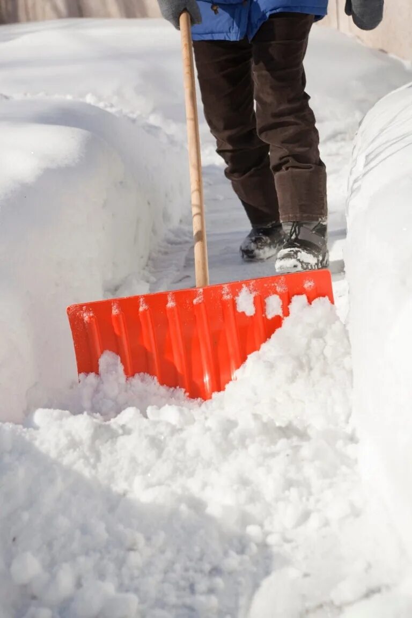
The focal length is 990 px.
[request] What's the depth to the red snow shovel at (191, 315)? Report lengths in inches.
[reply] About 91.1 in
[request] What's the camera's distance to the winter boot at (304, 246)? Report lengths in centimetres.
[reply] About 265.5 cm
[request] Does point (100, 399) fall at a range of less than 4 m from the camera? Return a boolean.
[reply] True
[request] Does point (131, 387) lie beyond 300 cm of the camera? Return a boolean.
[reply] False
